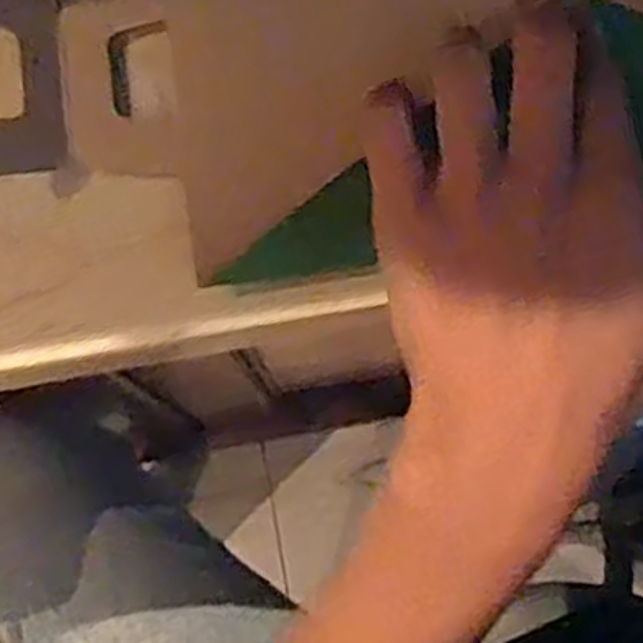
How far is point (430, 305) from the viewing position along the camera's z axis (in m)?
0.294

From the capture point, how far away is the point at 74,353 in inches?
12.79

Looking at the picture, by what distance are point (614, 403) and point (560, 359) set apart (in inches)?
0.83

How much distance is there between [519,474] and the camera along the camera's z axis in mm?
298

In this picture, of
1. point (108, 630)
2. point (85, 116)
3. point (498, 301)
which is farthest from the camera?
point (108, 630)

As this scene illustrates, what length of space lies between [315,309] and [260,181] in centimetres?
4.6

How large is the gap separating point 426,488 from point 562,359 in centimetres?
5.6

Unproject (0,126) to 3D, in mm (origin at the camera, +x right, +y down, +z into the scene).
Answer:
(-103, -64, 323)

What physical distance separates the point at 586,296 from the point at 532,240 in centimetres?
2.3

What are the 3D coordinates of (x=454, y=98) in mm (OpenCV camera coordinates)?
(41, -69, 298)

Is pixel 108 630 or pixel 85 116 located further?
pixel 108 630

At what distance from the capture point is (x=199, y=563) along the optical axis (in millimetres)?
629

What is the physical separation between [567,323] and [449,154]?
2.43 inches

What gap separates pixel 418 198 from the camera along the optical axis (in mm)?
295

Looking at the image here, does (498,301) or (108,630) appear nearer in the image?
(498,301)

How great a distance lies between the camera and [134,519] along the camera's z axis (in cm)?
62.4

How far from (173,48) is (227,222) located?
0.230ft

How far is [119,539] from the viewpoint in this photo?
602 mm

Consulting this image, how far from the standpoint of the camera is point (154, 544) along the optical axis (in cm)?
61.8

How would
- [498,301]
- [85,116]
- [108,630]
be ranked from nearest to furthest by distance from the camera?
[498,301] → [85,116] → [108,630]

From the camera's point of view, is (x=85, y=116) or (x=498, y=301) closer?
(x=498, y=301)

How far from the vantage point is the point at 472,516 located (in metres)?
0.303

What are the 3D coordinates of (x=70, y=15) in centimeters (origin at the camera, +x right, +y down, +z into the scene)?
(-8.7, -10.8, 34.3)
